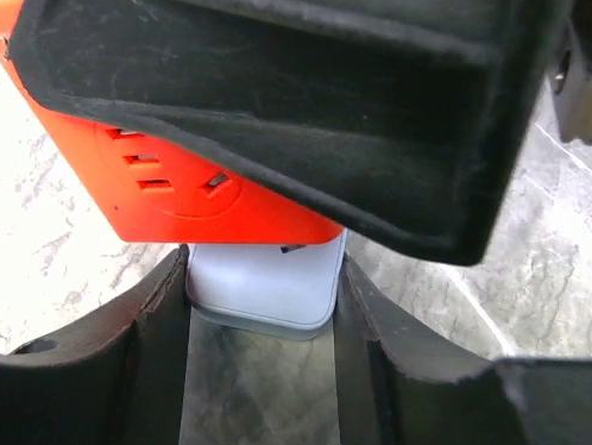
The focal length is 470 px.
please estimate depth for the power strip
I need it in centimetres. Digits only.
=> 12.5
